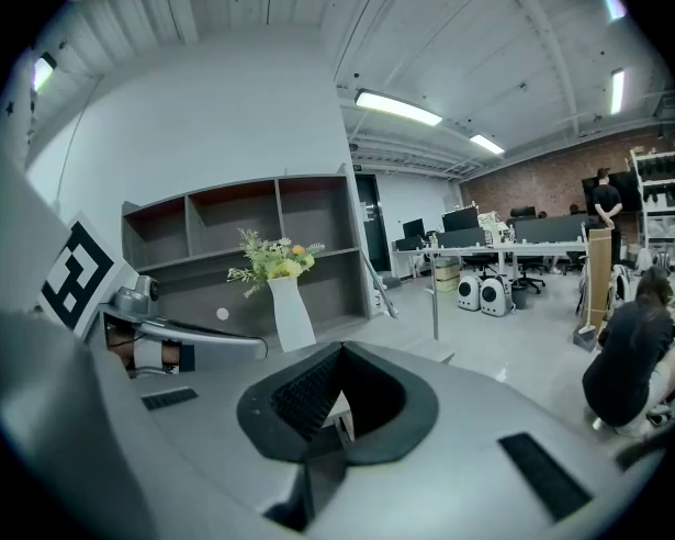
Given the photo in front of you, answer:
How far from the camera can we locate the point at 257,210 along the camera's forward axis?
596 mm

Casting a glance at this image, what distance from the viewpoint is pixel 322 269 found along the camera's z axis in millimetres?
683

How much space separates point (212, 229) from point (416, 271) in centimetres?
420.7

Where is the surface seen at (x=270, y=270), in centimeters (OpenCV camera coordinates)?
(-16.1, 0.2, 38.4)

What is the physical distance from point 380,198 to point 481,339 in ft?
11.562

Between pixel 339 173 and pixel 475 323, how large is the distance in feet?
6.640

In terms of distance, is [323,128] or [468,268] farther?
[468,268]

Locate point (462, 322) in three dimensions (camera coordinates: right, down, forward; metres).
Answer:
(1.431, 0.614, 1.599)

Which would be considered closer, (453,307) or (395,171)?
(453,307)

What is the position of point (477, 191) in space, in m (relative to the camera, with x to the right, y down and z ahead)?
(4.171, -2.289, 3.713)

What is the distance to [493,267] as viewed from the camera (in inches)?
90.74

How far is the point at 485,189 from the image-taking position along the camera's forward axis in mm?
3450

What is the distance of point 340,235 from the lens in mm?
688

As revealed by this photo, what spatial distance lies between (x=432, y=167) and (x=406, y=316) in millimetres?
4193

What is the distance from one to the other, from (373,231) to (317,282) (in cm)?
340.1

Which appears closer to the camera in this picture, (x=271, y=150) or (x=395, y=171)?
(x=271, y=150)

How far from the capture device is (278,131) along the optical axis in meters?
0.594

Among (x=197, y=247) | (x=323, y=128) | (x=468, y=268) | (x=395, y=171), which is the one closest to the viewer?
(x=197, y=247)

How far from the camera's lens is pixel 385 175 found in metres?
3.779

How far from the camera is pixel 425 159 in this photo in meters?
3.395

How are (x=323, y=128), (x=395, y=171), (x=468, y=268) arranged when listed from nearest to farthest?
(x=323, y=128), (x=468, y=268), (x=395, y=171)

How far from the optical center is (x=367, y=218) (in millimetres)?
3760

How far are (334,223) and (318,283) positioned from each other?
263 millimetres
